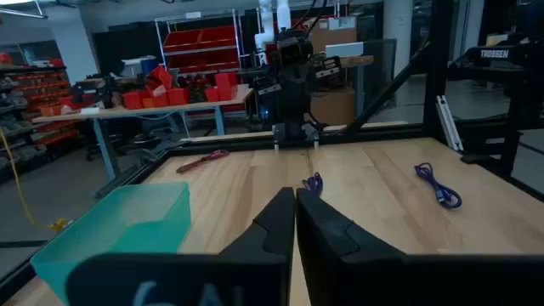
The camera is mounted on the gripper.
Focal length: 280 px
Q: How far is the teal tray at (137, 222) laterally from where the fingertips are (cm)?
A: 23.5 centimeters left
Q: Estimate how much forward motion is left before the fingertips draw even with the teal tray. (Unit: cm)
A: ~28.7 centimeters
Q: On the wrist camera, does the arm need to shift up or down to be pointed dead at the teal tray?
A: Down
